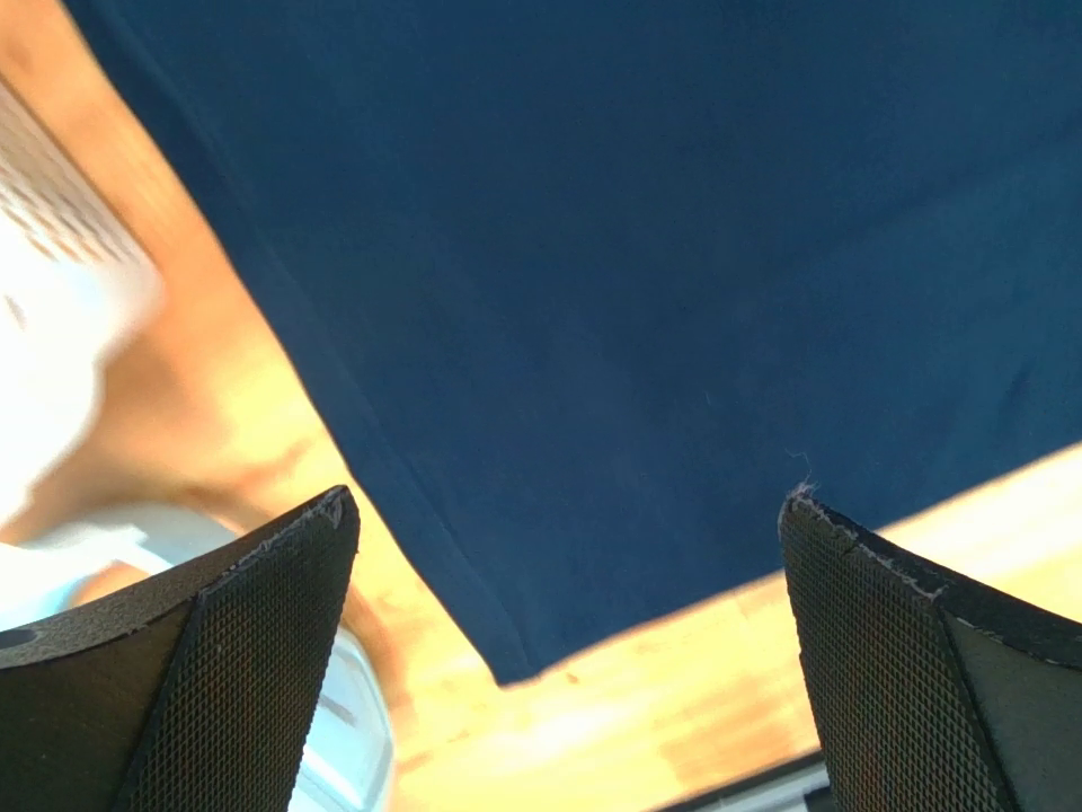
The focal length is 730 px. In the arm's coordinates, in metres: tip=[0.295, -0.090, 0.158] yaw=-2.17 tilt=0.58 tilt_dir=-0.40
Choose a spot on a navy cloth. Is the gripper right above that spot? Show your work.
Navy cloth: at (681, 255)
Where the gripper would land: (617, 345)
Error right in the image ≈ 0.023 m
Error up in the image ≈ 0.035 m
Image right, in the arm's axes = (cos(yaw), sin(yaw)) = (cos(-2.17), sin(-2.17)) = (-0.564, -0.826)
Image up, in the arm's axes = (-sin(yaw), cos(yaw)) = (0.826, -0.564)
Move = error right × image right + error up × image up = 0.023 × (-0.564, -0.826) + 0.035 × (0.826, -0.564) = (0.016, -0.039) m
Goal = tip + move = (0.295, -0.090) + (0.016, -0.039) = (0.311, -0.129) m
Distance to move = √(0.016² + (-0.039)²) = 0.042 m
Lined up (within 0.02 m)? 0.042 ≥ 0.02, so no
